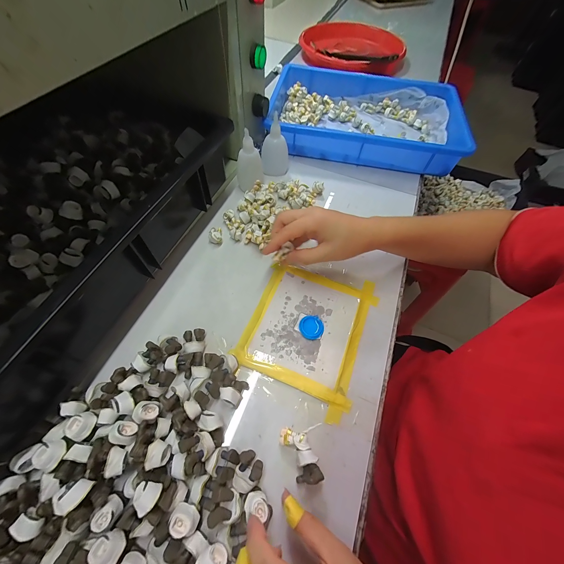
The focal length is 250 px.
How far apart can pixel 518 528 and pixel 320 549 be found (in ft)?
0.431

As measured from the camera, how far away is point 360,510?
0.232m

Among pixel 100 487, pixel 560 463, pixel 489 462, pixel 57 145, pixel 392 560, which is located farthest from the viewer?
pixel 57 145

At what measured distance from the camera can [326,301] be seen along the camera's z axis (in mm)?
331

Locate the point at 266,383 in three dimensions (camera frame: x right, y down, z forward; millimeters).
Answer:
(-18, 114, 279)

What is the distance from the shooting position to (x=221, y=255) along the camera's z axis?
0.362 meters

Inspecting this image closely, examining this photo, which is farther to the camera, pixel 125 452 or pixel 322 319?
pixel 322 319

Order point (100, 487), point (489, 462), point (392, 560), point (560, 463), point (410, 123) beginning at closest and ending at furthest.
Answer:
1. point (560, 463)
2. point (489, 462)
3. point (100, 487)
4. point (392, 560)
5. point (410, 123)

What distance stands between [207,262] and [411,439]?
332 millimetres

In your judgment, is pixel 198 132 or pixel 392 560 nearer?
pixel 392 560

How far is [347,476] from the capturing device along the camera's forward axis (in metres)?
0.240

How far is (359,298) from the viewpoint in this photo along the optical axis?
0.334 meters

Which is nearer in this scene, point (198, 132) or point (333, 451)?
point (333, 451)

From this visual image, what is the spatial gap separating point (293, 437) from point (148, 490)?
0.417 ft

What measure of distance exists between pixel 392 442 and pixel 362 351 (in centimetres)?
12.5

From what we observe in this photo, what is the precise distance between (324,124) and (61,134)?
0.472 meters

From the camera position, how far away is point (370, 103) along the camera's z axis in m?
0.560

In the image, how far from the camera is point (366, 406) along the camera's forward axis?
0.887 feet

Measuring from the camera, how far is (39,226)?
294 millimetres

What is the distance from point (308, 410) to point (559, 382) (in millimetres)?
203

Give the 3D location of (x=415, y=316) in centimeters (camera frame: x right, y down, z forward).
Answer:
(48.8, 12.7, 91.2)

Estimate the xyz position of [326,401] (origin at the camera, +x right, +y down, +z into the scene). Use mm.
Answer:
(49, 130, 271)

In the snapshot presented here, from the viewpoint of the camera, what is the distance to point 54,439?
0.744 feet
